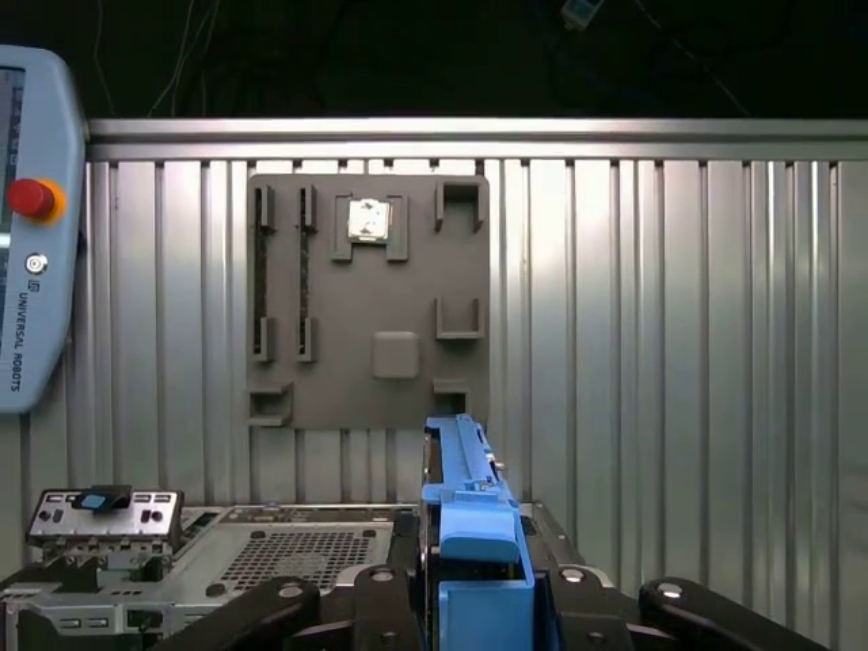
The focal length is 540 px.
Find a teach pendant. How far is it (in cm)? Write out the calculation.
Pixel: (34, 229)
Endpoints: (42, 49), (42, 391)
Apparent size = 391 − 49 = 342 px
Physical size ≈ 27.5 cm
Distance = focal length × physical size / apparent size = 540 × 27.5 / 342 = 43.4 cm
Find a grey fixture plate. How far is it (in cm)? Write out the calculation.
Pixel: (365, 299)
Endpoints: (367, 174), (367, 429)
Apparent size = 429 − 174 = 255 px
Physical size ≈ 21.9 cm
Distance = focal length × physical size / apparent size = 540 × 21.9 / 255 = 46.4 cm
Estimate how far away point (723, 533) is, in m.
0.477
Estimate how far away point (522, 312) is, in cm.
47.3
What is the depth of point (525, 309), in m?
0.474
